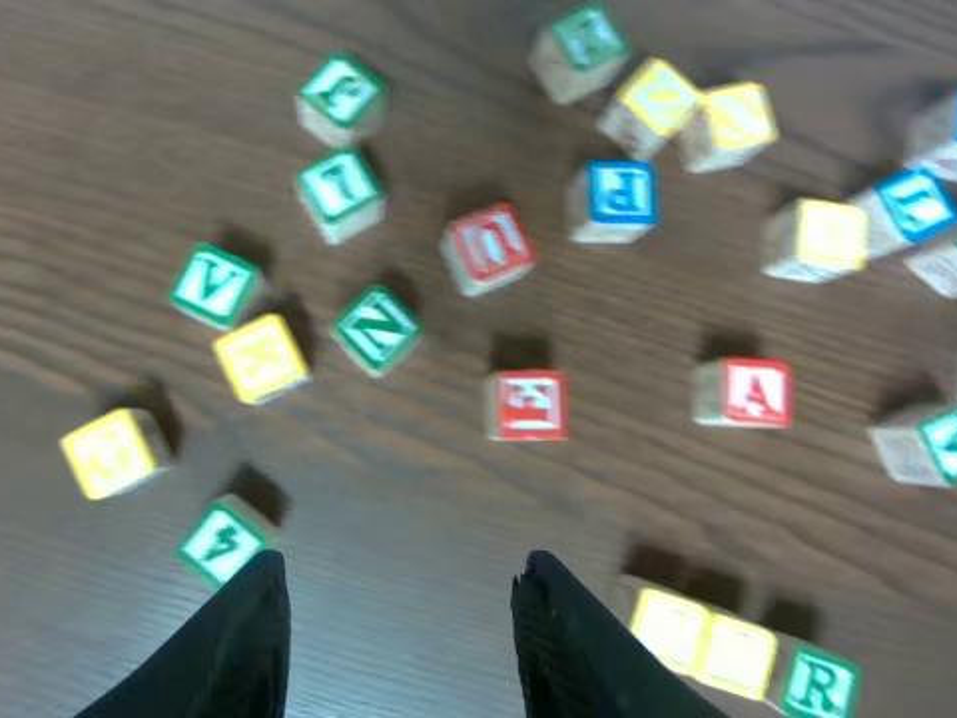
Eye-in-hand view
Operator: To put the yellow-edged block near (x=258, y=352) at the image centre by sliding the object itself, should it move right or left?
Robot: Right
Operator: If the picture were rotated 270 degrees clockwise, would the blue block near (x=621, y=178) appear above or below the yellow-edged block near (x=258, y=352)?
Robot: Above
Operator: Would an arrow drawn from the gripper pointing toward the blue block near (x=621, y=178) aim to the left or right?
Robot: Right
